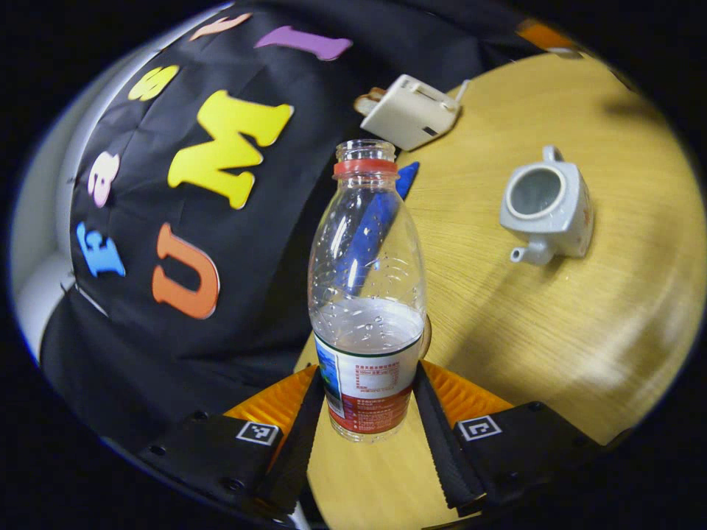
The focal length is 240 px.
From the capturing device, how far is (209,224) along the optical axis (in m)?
0.571

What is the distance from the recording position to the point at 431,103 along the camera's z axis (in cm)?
33.2

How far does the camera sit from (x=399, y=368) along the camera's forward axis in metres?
0.106

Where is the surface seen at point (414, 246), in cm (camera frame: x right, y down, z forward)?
(2.8, -1.0, 10.4)

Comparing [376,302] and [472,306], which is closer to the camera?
[376,302]

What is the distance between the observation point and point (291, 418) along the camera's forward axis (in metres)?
0.080

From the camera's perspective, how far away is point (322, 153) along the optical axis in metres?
0.539

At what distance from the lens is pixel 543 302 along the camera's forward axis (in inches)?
5.17

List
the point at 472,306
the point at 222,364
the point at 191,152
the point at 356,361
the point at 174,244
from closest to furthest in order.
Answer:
the point at 356,361 < the point at 472,306 < the point at 191,152 < the point at 174,244 < the point at 222,364

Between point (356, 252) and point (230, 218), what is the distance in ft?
1.962

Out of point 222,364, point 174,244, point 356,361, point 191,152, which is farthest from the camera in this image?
point 222,364

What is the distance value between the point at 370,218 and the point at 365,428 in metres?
0.142

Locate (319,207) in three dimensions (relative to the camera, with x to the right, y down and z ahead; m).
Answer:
(-0.088, -0.167, 0.584)

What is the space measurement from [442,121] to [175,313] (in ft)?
3.261

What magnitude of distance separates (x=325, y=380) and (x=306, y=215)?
0.523 metres

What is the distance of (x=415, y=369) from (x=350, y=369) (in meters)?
0.042

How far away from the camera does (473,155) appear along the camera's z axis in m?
0.288

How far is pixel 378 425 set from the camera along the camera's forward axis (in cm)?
11.4

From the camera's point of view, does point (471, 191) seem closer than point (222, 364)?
Yes

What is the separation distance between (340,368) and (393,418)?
6.2 centimetres

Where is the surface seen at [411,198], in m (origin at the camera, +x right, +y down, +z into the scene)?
(0.112, -0.150, 0.432)

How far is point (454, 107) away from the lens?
1.135 feet

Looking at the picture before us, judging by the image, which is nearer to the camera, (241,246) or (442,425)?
(442,425)
